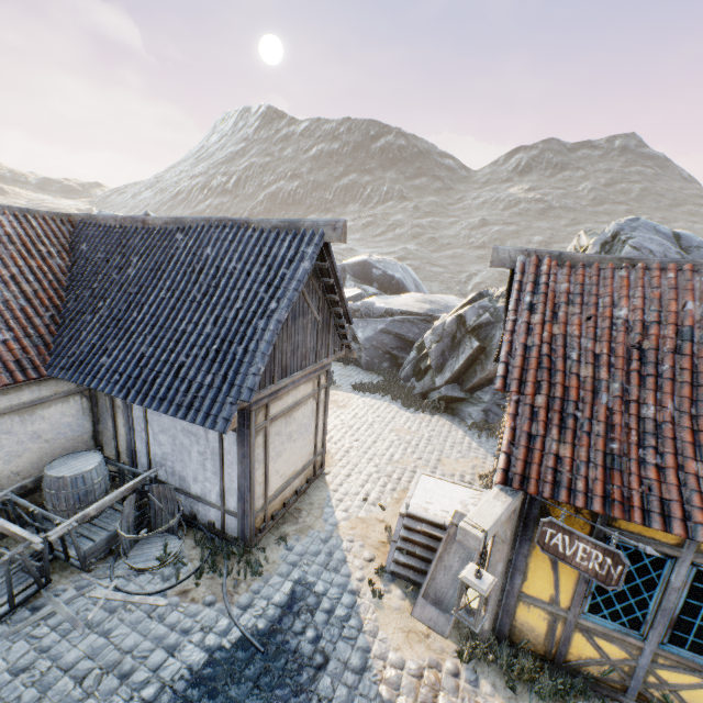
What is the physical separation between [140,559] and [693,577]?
8187 millimetres

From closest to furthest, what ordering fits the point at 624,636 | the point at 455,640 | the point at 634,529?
the point at 634,529, the point at 624,636, the point at 455,640

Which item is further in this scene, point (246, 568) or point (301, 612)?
point (246, 568)

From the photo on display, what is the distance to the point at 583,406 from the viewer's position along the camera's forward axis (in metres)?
4.59

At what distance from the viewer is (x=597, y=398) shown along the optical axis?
4.63 meters

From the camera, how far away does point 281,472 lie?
737cm

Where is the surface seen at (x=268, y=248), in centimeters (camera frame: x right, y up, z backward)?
(-154, 191, -653)

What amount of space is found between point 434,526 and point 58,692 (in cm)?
585

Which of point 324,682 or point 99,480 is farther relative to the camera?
point 99,480

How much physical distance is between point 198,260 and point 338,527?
6.18 meters

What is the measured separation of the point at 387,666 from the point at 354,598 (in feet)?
3.60

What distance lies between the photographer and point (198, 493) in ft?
23.0

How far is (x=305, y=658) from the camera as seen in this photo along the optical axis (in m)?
4.98

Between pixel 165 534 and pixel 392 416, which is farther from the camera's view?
pixel 392 416

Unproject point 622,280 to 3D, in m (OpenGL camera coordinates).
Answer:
(4.04, 1.06, -5.24)

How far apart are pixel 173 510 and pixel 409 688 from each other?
16.3ft

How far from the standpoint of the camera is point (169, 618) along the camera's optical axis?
537cm

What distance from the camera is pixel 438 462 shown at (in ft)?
33.2

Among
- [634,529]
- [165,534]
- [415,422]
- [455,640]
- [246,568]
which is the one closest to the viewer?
[634,529]

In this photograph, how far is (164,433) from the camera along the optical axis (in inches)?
277

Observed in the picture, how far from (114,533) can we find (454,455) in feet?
27.9

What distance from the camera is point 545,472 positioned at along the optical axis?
4.33 metres

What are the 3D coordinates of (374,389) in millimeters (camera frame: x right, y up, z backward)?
(954, -1606, -14898)
